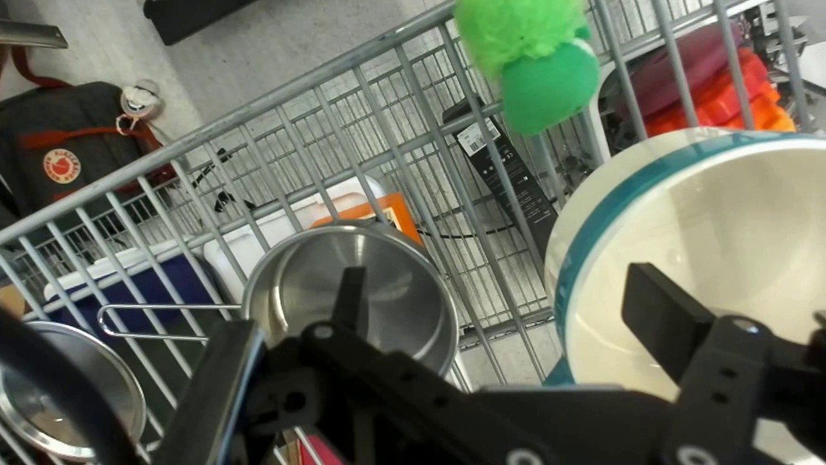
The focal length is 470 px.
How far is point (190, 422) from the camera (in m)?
0.08
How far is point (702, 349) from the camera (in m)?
0.10
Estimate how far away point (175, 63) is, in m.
0.93
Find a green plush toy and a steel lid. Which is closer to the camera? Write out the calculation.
Green plush toy: pixel (526, 36), depth ≈ 18.4 cm
Steel lid: pixel (30, 412), depth ≈ 28.9 cm
Compare the depths: 18.4 < 28.9
Closer to the camera: green plush toy
